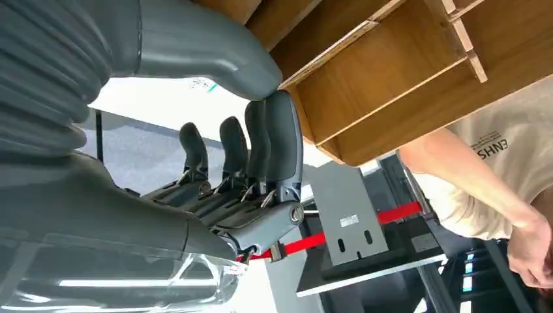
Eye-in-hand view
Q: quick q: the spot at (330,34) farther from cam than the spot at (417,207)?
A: no
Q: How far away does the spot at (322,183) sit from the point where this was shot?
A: 110.1 cm
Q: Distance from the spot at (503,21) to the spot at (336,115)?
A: 10.4 cm
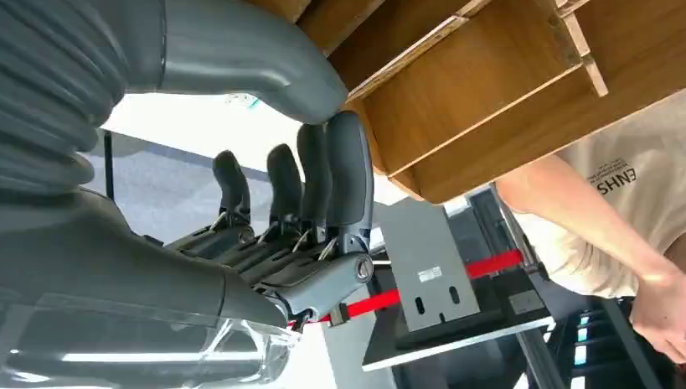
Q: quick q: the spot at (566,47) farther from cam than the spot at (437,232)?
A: no
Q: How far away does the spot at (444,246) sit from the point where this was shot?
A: 102.6 cm
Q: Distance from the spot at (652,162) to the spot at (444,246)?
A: 52.9 cm
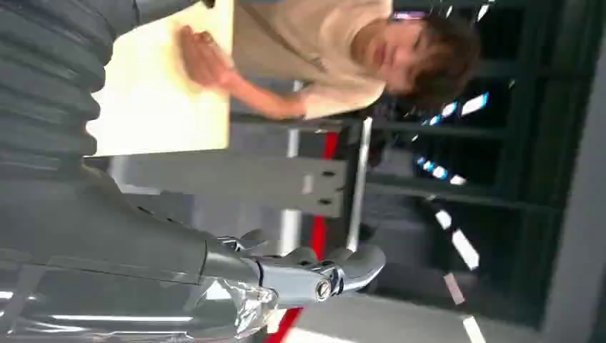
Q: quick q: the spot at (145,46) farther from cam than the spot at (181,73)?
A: no
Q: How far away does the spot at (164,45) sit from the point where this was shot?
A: 49.3 cm
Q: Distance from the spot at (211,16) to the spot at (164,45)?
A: 16.1 cm
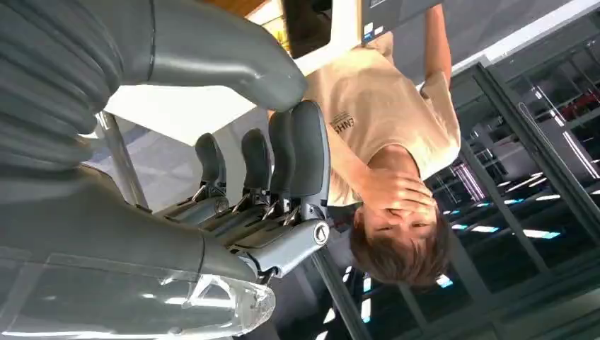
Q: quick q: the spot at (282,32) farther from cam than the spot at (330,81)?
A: no
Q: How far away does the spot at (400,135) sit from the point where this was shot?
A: 73.2 cm
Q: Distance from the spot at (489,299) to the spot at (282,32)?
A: 295.7 cm
